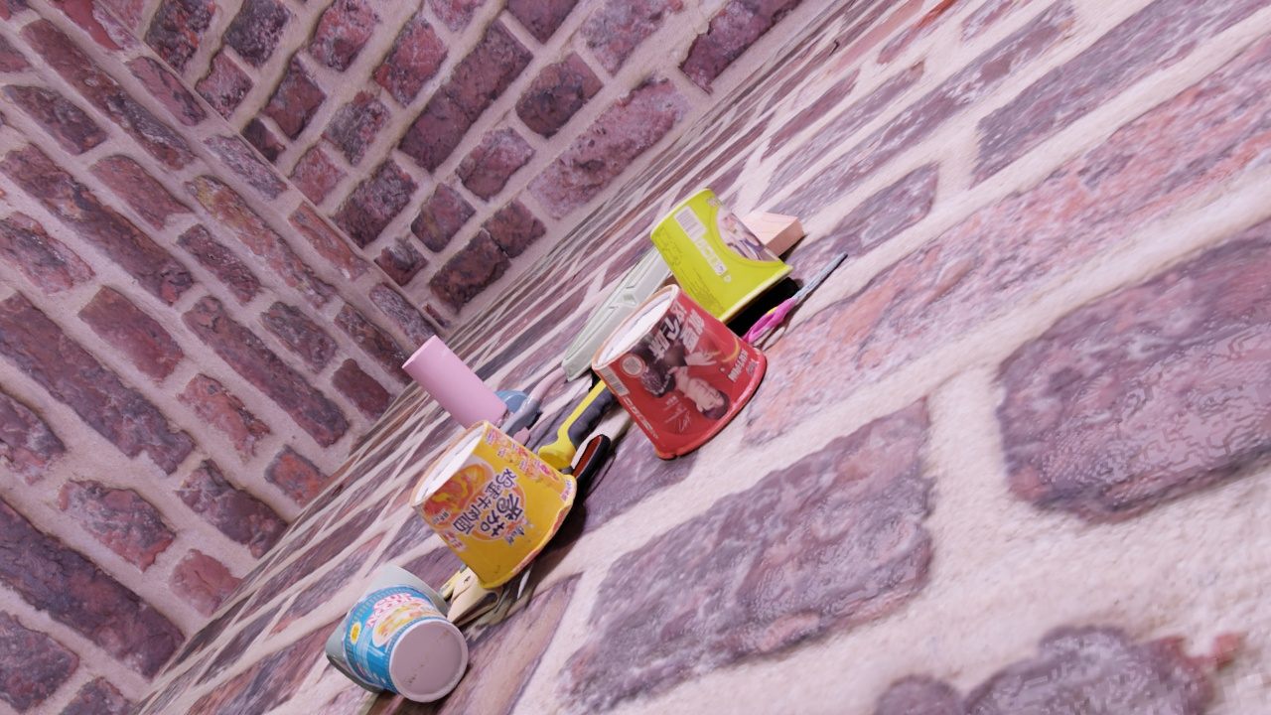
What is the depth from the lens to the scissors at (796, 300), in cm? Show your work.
Opposite edges: (746, 342), (846, 253)
Physical span across the view ≈ 12.9 cm
Span in pixels = √((846 - 746)² + (342 - 253)²) = 134 px
Focal length ≈ 910 px
Distance = focal length · physical span / span in pixels = 910 · 12.9 / 134 = 87.6 cm
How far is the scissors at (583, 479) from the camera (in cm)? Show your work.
Opposite edges: (604, 435), (499, 622)
Physical span across the view ≈ 21.8 cm
Span in pixels = √((604 - 499)² + (622 - 435)²) = 214 px
Distance = focal length · physical span / span in pixels = 910 · 21.8 / 214 = 92.7 cm
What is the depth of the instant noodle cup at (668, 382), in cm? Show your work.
Opposite edges: (656, 455), (760, 350)
Physical span across the view ≈ 13.6 cm
Span in pixels = √((760 - 656)² + (455 - 350)²) = 148 px
Distance = focal length · physical span / span in pixels = 910 · 13.6 / 148 = 83.6 cm
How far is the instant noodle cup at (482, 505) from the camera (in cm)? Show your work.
Opposite edges: (574, 477), (478, 580)
Physical span across the view ≈ 13.7 cm
Span in pixels = √((574 - 478)² + (580 - 477)²) = 141 px
Distance = focal length · physical span / span in pixels = 910 · 13.7 / 141 = 88.4 cm
